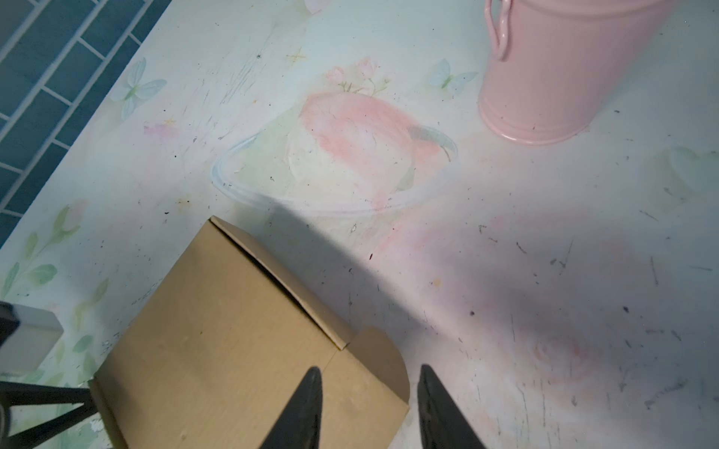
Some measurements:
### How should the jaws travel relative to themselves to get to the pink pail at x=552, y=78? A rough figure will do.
12 cm right, 10 cm up, 13 cm forward

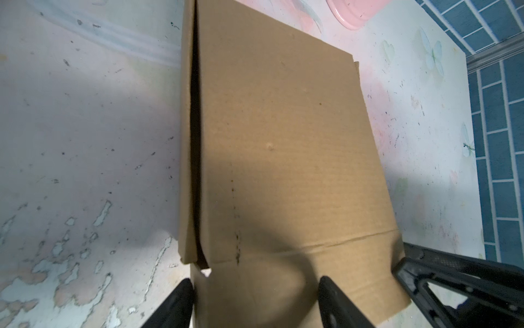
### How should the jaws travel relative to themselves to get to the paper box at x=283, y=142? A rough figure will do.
2 cm right, 6 cm up, 5 cm forward

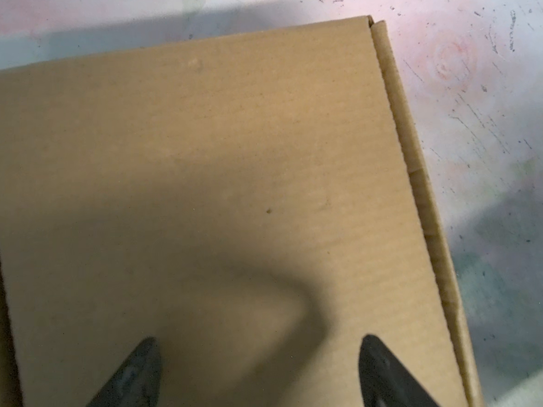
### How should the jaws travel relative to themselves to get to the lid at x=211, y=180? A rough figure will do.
2 cm left, 4 cm up, 3 cm forward

